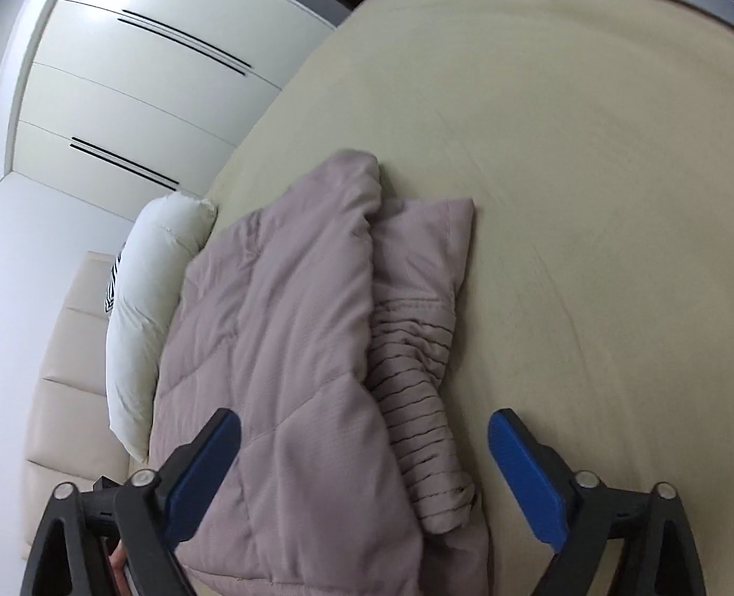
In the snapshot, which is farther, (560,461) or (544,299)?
(544,299)

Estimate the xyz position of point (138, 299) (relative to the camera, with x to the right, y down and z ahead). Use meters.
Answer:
(-0.661, -0.008, 0.774)

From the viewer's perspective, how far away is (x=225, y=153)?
5.836ft

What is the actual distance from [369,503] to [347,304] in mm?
77

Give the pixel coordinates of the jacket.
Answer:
[298,334]

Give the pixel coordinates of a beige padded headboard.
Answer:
(64, 402)

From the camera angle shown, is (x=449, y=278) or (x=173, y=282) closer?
(x=449, y=278)

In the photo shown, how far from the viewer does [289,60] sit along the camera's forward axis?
146.4 cm

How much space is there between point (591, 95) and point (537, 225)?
0.332 feet

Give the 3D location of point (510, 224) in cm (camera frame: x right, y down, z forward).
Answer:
(7.2, -3.8, 15.1)

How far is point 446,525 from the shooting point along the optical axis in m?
0.091

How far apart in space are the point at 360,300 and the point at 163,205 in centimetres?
96.6

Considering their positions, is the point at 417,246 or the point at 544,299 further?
the point at 417,246

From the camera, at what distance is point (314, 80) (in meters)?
0.682

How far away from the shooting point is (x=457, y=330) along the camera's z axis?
153 millimetres

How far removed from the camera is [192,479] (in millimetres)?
69

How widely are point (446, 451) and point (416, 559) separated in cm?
4.3

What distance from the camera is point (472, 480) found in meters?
0.107

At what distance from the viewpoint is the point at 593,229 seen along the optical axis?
116mm

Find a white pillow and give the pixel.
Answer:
(155, 291)
